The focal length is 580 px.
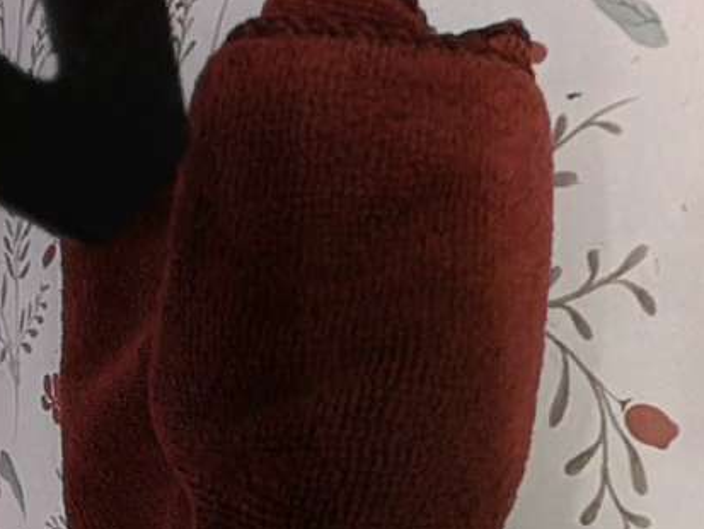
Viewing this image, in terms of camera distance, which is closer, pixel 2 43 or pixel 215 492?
pixel 215 492

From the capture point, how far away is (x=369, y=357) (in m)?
0.066

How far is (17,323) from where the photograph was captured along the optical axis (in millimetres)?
189

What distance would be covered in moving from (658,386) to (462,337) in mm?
51

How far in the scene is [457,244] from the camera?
0.069m

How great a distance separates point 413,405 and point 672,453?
0.060 metres

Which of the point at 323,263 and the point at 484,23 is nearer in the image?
the point at 323,263

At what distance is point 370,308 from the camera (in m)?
0.068

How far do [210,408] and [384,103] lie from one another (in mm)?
43

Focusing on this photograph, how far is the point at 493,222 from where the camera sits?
2.79 inches

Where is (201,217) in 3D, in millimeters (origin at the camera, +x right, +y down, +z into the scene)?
(-19, -6, 73)

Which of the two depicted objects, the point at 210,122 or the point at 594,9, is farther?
the point at 594,9

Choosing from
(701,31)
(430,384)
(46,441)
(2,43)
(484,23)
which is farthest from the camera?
(2,43)

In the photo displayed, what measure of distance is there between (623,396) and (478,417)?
0.045m

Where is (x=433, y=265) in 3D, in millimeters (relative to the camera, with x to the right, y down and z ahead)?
(10, 0, 68)

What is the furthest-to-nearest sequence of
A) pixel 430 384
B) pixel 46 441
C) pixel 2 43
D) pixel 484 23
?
pixel 2 43 > pixel 46 441 > pixel 484 23 > pixel 430 384

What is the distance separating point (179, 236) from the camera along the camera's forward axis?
0.245 feet

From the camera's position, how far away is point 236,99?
2.79 inches

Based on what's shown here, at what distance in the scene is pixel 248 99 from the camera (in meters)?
0.071

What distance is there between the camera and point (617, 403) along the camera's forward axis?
9.6cm

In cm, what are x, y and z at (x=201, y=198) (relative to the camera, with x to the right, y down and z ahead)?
(-1.9, -0.8, 7.3)

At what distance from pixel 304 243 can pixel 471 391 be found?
27mm

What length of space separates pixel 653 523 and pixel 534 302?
55 millimetres
